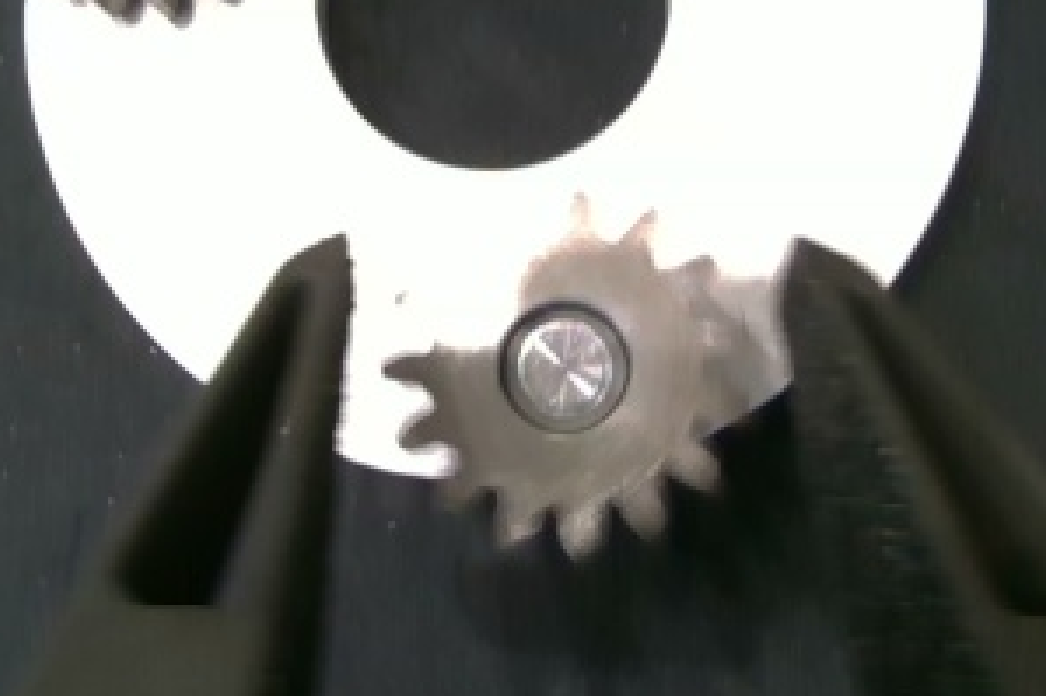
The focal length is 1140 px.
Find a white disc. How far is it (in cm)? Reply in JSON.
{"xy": [788, 134], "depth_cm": 16.4}
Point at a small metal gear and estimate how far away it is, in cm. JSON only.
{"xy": [578, 410], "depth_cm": 12.6}
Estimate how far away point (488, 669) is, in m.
0.169
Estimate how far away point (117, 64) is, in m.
0.172
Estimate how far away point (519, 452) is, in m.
0.123
